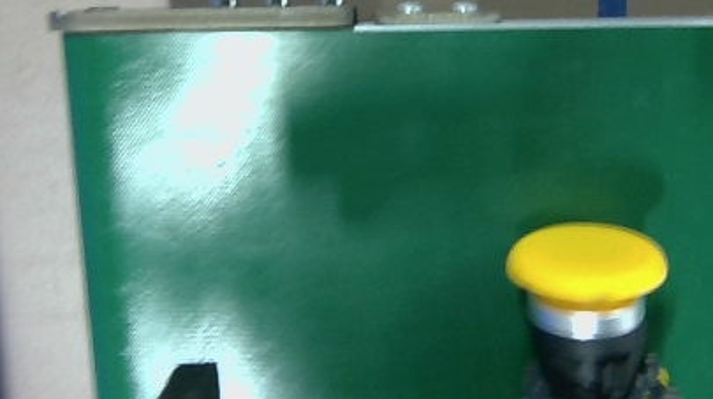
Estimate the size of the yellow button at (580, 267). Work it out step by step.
Actual size ≈ 4.3 cm
Opposite edges: (507, 267), (666, 267)
Size in pixels = 666 - 507 = 159 px
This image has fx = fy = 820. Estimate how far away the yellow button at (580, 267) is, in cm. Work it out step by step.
Depth = focal length × actual size / size in pixels = 820 × 4.3 / 159 = 22.2 cm
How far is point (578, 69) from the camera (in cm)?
22.0
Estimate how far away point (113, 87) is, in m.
0.220
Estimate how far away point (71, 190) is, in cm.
29.6
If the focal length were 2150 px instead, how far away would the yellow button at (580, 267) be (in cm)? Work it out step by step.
Depth = focal length × actual size / size in pixels = 2150 × 4.3 / 159 = 58.1 cm
